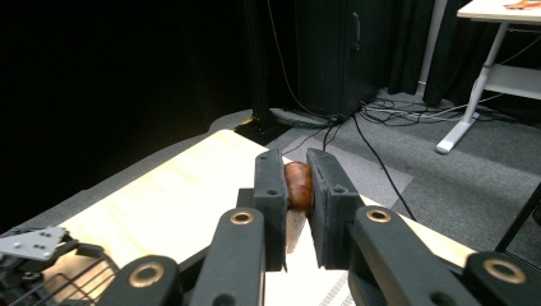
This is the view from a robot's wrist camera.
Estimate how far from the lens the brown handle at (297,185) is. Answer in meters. 0.09
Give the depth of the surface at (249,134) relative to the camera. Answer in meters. 1.85
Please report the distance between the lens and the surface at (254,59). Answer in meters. 1.58
